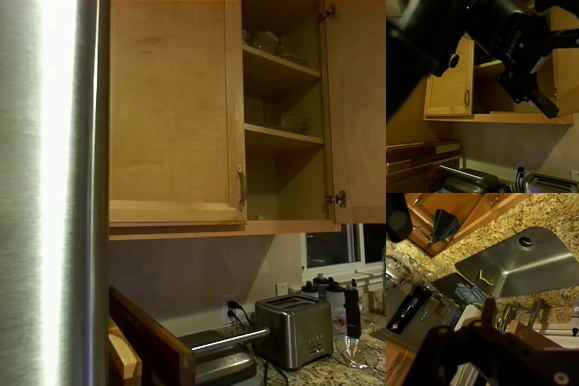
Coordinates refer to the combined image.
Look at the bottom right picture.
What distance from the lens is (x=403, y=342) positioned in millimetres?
1623

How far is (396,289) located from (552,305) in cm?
129.6

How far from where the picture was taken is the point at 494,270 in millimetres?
1472

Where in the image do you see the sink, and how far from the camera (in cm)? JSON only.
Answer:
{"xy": [543, 273], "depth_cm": 116.0}

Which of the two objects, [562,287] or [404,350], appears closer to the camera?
[562,287]

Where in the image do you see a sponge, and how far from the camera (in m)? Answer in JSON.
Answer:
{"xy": [486, 277], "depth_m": 1.431}

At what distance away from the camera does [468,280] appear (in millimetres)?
1392

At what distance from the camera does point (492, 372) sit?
10.1cm

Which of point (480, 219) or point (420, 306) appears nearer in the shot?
point (480, 219)

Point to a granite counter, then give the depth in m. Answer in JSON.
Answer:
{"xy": [568, 211], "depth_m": 0.610}

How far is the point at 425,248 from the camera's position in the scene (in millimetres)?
1400

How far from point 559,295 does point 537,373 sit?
41.02 inches

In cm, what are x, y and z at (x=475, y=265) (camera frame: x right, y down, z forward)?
(-4.6, -16.9, 141.0)

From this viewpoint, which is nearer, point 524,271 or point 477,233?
point 477,233

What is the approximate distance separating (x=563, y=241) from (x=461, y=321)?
44.24 inches

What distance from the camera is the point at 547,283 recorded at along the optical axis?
108.9cm

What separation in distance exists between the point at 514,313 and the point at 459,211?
938 mm

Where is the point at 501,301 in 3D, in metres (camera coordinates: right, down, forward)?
(0.140, 0.088, 1.419)

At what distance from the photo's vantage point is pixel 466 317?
1.635 metres

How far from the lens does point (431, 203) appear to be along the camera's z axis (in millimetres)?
1539
